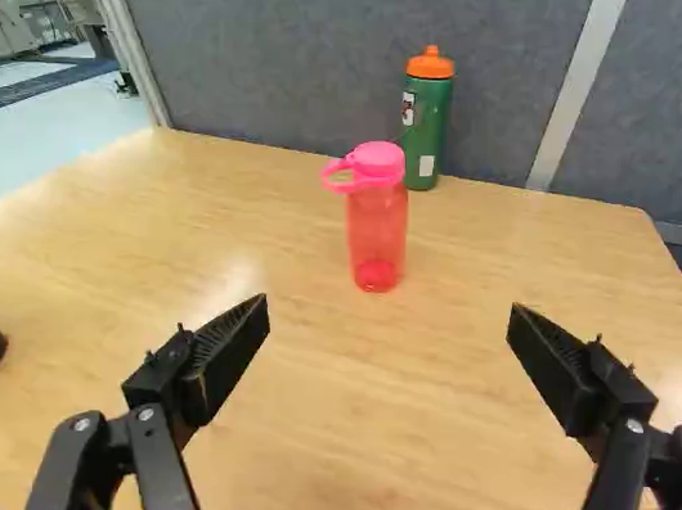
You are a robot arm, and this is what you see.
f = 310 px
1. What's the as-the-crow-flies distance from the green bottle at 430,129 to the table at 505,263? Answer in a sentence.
Measured in 3D, the distance from the green bottle at 430,129 to the table at 505,263 is 23.6 cm.
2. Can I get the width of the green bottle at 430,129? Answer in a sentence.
The green bottle at 430,129 has a width of 7.1 cm.
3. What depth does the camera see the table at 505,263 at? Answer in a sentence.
The table at 505,263 has a depth from the camera of 42.5 cm.
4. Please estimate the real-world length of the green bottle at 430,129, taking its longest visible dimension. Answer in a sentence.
The longest side of the green bottle at 430,129 is approximately 22.3 cm.
